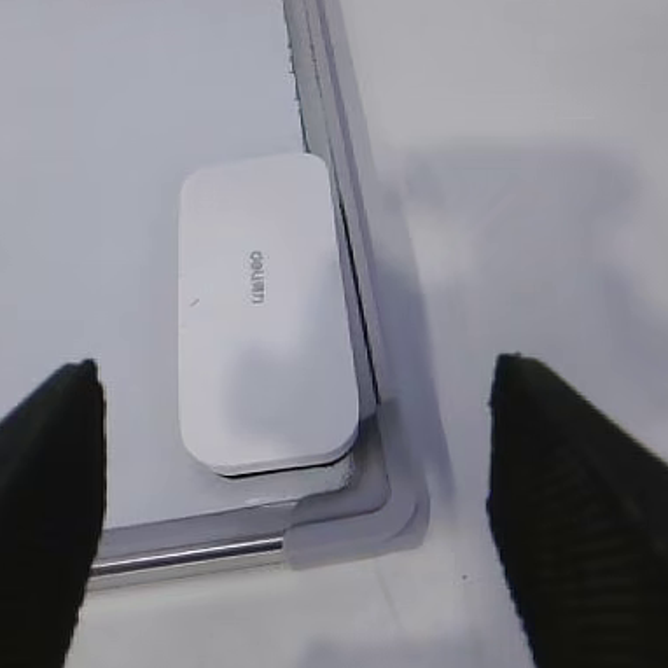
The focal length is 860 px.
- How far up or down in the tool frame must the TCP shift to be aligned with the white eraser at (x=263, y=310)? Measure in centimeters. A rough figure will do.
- It's 7 centimeters down in the gripper's frame.
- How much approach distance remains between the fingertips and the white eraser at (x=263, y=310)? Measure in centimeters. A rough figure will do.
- 16 centimeters along the approach axis.
